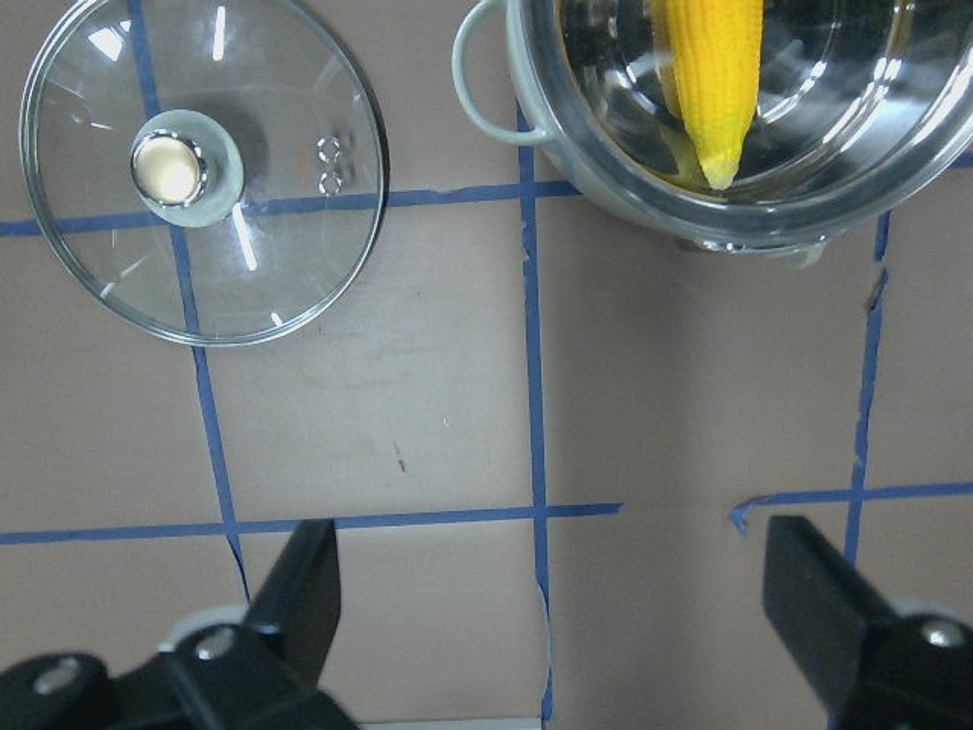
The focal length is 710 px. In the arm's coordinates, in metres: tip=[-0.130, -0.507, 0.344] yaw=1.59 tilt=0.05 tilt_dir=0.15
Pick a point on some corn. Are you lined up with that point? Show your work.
Corn: pixel (715, 34)
Spot straight below the gripper: (523, 292)
Gap right in the image ≈ 0.101 m
Gap up in the image ≈ 0.148 m
Image right, in the arm's axes = (cos(yaw), sin(yaw)) = (cos(1.59), sin(1.59)) = (-0.019, 1.000)
Image up, in the arm's axes = (-sin(yaw), cos(yaw)) = (-1.000, -0.019)
Move = gap right * image right + gap up * image up = 0.101 * (-0.019, 1.000) + 0.148 * (-1.000, -0.019) = (-0.150, 0.098) m
Target = tip + move = (-0.130, -0.507) + (-0.150, 0.098) = (-0.280, -0.409) m
Distance to move = sqrt((-0.150)^2 + 0.098^2) = 0.179 m
Lined up (within 0.02 m)? 0.179 >= 0.02, so no
